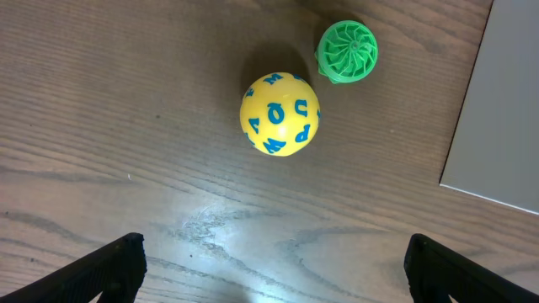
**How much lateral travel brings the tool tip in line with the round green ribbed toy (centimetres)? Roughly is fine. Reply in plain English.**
Estimate: 6 cm to the right.

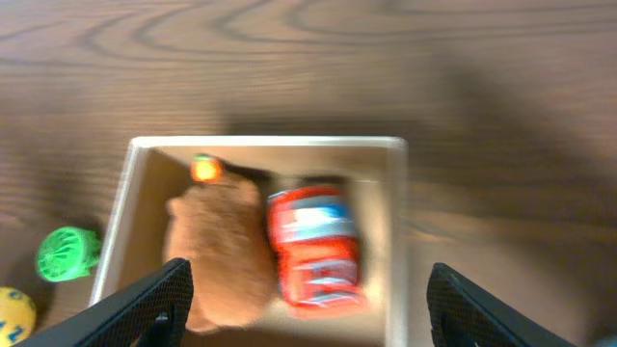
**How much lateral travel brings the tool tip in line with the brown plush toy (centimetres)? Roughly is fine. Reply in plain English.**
Estimate: 6 cm to the left.

